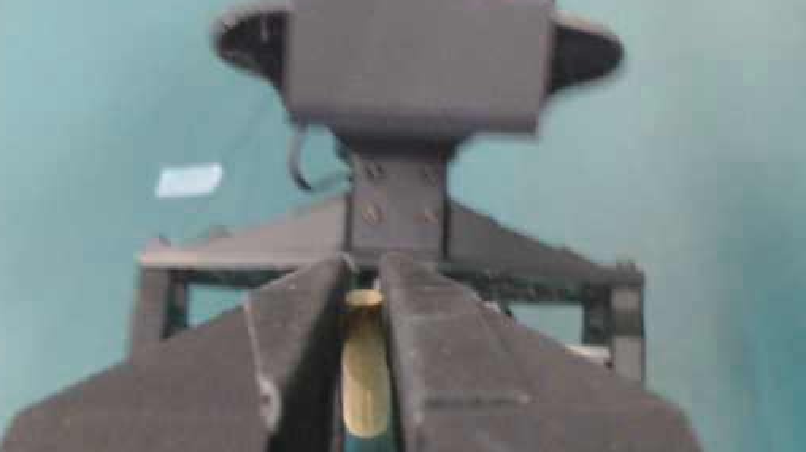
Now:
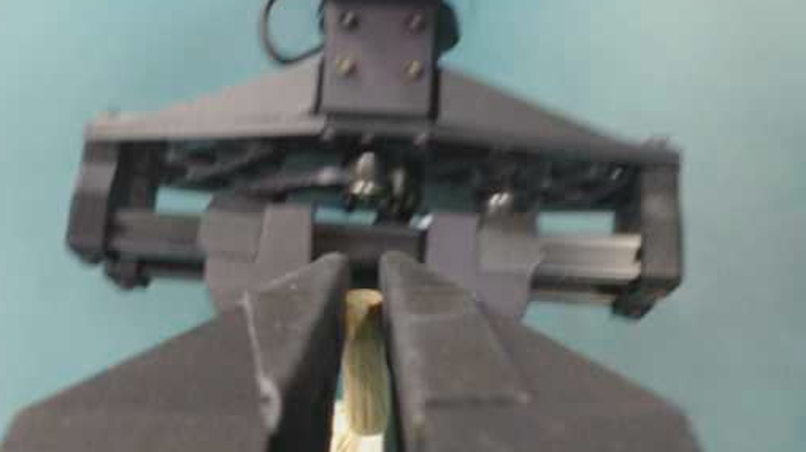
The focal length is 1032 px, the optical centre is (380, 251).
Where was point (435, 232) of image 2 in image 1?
hidden
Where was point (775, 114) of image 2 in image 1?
[708, 180]
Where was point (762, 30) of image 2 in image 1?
[702, 88]
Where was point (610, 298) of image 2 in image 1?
hidden
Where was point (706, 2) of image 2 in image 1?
[653, 54]
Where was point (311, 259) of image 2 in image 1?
hidden
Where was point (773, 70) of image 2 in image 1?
[710, 132]
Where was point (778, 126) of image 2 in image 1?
[710, 192]
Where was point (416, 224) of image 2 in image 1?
hidden
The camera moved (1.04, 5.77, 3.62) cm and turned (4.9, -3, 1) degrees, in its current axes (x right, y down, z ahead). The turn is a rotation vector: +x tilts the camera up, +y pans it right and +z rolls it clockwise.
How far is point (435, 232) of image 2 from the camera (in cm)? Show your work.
Match in image 1: hidden, so can't triangulate
Depth ≈ 22.1 cm
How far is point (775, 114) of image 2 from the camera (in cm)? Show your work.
Match in image 1: (708, 180)
Lens distortion: small
Without the rotation = (708, 180) rotated by (-4.9, 3, -1) degrees = (767, 262)
Parallax in y = 262 - 114 = 148 px
Pixels from centre = 262 - 251 = 11 px
Depth = (focal length × move down - pixels from centre × move ahead) / parallax = (1032 × 5.77 - 11 × 3.62) / 148 = (5954.64 - 39.82) / 148 = 5914.82 / 148 = 40.0 cm
